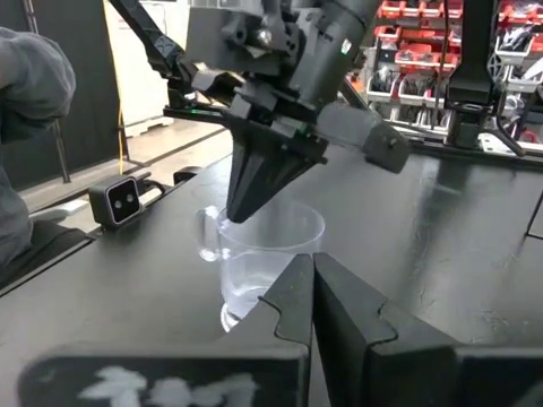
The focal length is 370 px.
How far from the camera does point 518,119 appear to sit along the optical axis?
5.971 feet

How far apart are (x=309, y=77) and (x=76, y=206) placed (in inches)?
35.30

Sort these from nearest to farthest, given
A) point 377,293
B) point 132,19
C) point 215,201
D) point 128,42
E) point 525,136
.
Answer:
point 377,293, point 215,201, point 132,19, point 525,136, point 128,42

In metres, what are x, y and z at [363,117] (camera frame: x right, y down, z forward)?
(0.051, -0.047, 0.202)

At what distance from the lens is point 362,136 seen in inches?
7.90

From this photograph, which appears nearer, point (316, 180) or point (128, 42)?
point (316, 180)

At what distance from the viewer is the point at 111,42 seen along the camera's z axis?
258.4cm

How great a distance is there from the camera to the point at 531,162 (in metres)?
0.590

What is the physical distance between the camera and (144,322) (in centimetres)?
28.6

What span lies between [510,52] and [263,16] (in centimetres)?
185.7

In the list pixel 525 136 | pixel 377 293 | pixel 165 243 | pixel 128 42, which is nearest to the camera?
pixel 377 293

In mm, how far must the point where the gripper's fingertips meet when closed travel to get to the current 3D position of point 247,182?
166

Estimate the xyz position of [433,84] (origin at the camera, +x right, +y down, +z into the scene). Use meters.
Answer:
(0.840, -0.617, 1.893)

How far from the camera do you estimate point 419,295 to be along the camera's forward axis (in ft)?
1.053

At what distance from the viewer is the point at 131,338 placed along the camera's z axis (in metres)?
0.272

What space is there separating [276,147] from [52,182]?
8.252ft

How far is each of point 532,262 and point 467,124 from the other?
33.2 cm

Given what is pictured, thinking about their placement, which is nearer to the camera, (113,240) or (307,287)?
(307,287)

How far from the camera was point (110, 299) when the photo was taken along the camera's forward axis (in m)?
0.307

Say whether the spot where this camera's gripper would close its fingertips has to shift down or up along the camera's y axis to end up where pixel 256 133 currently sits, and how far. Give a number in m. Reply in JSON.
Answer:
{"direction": "up", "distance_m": 0.069}

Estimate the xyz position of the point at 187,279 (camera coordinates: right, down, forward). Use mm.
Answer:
(-76, 69, 333)

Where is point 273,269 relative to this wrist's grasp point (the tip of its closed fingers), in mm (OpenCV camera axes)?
(-11, 22, 122)

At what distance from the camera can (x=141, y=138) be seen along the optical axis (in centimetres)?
316.0

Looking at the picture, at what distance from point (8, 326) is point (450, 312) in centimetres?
34.6

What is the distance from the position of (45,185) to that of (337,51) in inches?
99.35

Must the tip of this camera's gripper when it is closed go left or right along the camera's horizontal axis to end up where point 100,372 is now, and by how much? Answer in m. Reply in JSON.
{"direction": "left", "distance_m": 0.028}
